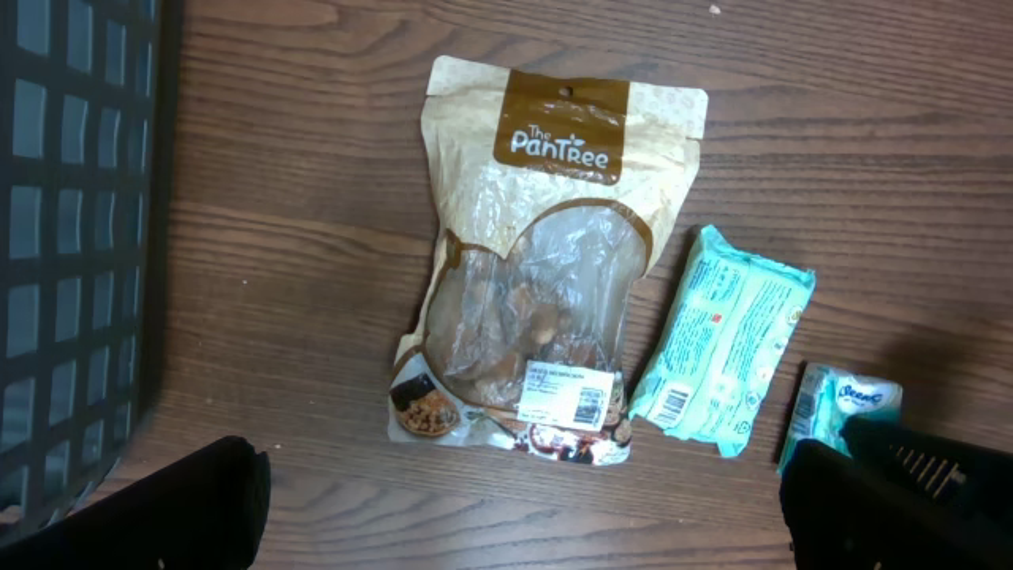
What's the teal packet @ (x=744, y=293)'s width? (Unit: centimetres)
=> 7.1 centimetres
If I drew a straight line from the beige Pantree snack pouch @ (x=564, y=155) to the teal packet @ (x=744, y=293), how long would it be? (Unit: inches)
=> 5.1 inches
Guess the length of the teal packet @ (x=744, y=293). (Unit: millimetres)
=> 118 millimetres
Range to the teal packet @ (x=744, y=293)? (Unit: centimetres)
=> 29.2 centimetres
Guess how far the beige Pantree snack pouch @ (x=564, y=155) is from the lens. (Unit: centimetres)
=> 28.0 centimetres
